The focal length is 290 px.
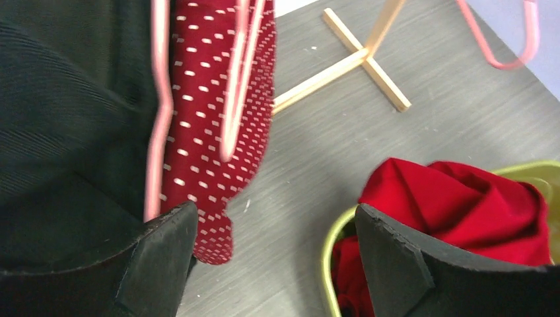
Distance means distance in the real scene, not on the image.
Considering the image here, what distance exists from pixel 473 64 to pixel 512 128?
0.523ft

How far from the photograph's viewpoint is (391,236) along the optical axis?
3.84 inches

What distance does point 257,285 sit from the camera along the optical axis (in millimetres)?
461

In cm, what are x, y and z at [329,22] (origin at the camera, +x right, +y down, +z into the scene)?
(10.7, -29.8, 61.5)

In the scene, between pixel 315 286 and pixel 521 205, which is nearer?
pixel 521 205

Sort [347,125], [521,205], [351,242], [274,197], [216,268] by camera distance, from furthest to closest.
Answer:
1. [347,125]
2. [274,197]
3. [216,268]
4. [351,242]
5. [521,205]

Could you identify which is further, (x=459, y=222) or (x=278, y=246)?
(x=278, y=246)

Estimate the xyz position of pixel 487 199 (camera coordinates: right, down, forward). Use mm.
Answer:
(207, 39, 282)

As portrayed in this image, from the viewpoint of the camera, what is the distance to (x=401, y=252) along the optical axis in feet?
0.30

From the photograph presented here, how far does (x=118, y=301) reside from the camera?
0.239 ft

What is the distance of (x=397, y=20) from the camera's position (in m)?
0.64

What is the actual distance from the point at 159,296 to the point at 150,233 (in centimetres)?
2.3

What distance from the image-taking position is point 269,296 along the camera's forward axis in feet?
1.50

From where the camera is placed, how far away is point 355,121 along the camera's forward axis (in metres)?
0.56

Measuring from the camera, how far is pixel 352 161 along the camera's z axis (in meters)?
0.53

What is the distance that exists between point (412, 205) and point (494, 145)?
1.199ft

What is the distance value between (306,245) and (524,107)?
544mm

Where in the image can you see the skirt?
[211,132]
